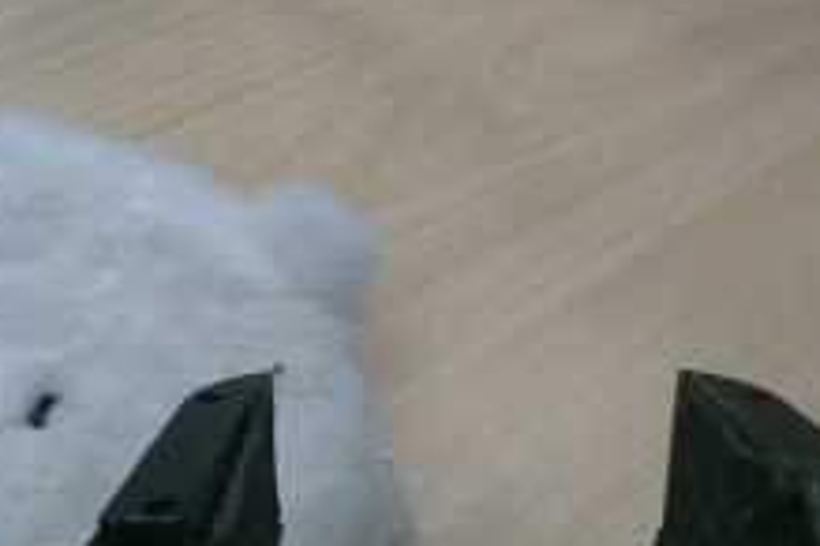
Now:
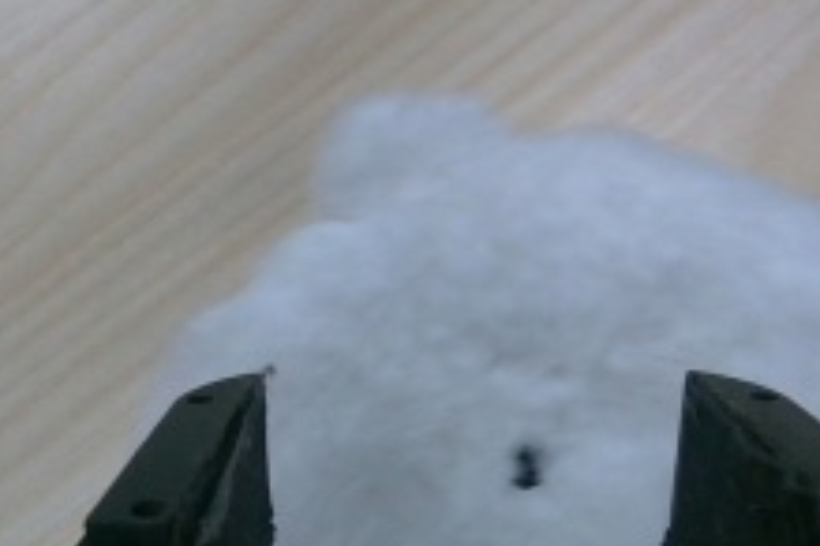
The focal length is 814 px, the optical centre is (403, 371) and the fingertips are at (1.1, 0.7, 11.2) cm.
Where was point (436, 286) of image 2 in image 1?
out of view
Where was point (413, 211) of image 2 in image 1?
out of view
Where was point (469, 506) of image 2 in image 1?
out of view
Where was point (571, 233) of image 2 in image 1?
out of view
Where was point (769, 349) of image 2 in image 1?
[124, 265]
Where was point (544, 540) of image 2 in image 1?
out of view
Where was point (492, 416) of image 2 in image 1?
out of view
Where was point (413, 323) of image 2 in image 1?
out of view
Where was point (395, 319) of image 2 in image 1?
out of view
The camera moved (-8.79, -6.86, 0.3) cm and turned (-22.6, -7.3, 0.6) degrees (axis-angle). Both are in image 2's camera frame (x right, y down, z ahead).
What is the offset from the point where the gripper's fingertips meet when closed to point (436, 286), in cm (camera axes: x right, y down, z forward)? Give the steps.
Match in image 1: out of view, so can't triangulate
Depth ≈ 12.7 cm
Right of the camera = (x - centre x) · depth / focal length = (436 - 403) · 12.7 / 814 = 0.5 cm
Down from the camera = (y - centre y) · depth / focal length = (286 - 371) · 12.7 / 814 = -1.3 cm
Offset = (right, down, depth) - fingertips = (0.5, -1.3, 12.7) - (1.1, 0.7, 11.2) = (-0.6, -2.0, 1.5) cm
If I closed now, would that point be between the fingertips? no
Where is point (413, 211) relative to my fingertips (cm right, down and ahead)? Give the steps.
Match in image 1: out of view, so can't triangulate
Depth ≈ 12.6 cm
Right of the camera = (x - centre x) · depth / focal length = (413 - 403) · 12.6 / 814 = 0.2 cm
Down from the camera = (y - centre y) · depth / focal length = (211 - 371) · 12.6 / 814 = -2.5 cm
Offset = (right, down, depth) - fingertips = (0.2, -2.5, 12.6) - (1.1, 0.7, 11.2) = (-0.9, -3.2, 1.4) cm
If I closed now, would that point be between the fingertips? no
